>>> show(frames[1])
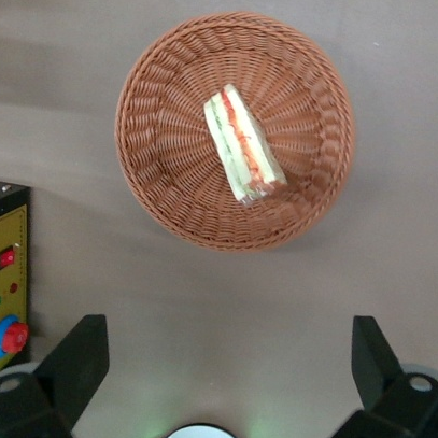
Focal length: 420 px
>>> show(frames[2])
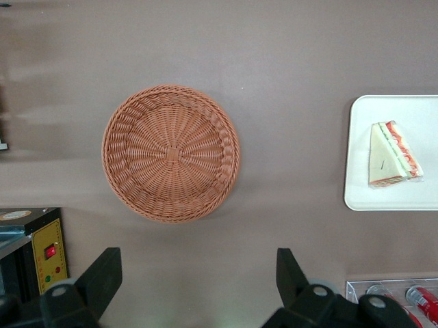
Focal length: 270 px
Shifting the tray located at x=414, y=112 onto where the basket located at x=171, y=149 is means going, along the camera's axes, 547 millimeters left, 83 millimeters down and 5 millimeters forward.
